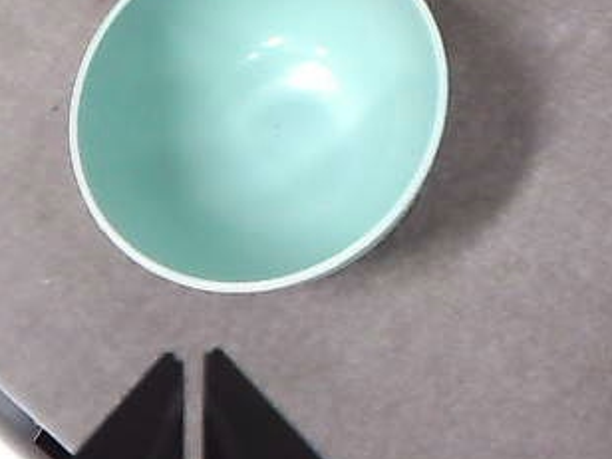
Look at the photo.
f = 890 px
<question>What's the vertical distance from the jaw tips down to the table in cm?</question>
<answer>To bring its tips level with the table, the hand must descend 18.2 cm.</answer>
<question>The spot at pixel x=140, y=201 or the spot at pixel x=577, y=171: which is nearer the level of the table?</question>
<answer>The one that's lower is the spot at pixel x=577, y=171.</answer>
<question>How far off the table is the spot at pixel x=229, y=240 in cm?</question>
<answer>Relative to the table, the height of the spot at pixel x=229, y=240 is 1.7 cm.</answer>
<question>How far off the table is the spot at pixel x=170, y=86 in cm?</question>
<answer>Relative to the table, the height of the spot at pixel x=170, y=86 is 1.8 cm.</answer>
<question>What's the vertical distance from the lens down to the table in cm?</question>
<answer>The camera is 30.1 cm above the table.</answer>
